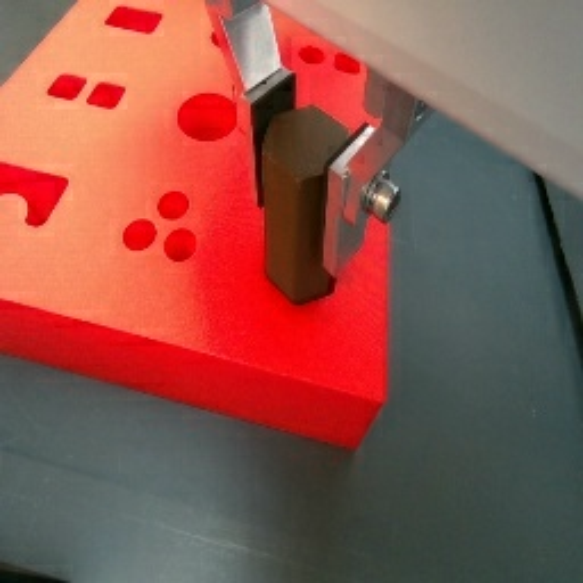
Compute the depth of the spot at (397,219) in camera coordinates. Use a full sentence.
In camera coordinates, the spot at (397,219) has a depth of 0.251 m.

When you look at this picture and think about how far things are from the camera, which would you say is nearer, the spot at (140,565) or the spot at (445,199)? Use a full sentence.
Between the spot at (140,565) and the spot at (445,199), the one closer to the camera is the spot at (140,565).

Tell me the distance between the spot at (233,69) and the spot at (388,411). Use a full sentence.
The actual distance between the spot at (233,69) and the spot at (388,411) is close to 0.144 m.

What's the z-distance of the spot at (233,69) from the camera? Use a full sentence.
From the lens, the spot at (233,69) is about 0.122 m away.

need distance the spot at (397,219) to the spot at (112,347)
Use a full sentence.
In the real scene, the spot at (397,219) and the spot at (112,347) are separated by 0.191 m, point to point.

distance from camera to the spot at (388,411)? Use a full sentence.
Seen from the camera, the spot at (388,411) lies at a depth of 0.188 m.

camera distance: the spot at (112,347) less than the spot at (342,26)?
nope

